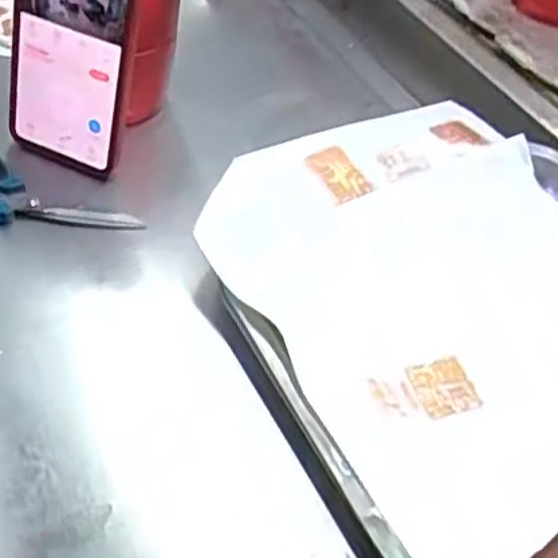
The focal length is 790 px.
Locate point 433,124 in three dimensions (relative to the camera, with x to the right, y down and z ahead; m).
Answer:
(0.105, -0.107, 0.556)

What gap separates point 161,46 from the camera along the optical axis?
52.4 cm

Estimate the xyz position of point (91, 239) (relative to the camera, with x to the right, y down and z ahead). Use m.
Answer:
(-0.116, -0.025, 0.483)

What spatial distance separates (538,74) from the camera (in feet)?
2.033

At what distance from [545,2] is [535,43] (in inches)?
2.70

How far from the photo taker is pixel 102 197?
0.500 metres

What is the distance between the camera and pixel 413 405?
1.448ft

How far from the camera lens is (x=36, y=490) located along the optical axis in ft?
1.238

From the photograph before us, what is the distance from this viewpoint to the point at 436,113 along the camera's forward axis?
0.563 metres

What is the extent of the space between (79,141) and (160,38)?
0.292 ft

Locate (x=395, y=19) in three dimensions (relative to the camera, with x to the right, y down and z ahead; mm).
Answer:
(96, -218, 667)

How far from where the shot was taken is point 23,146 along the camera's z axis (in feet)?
1.721

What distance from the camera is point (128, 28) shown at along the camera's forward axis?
0.453 meters

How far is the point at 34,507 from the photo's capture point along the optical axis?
0.372 m
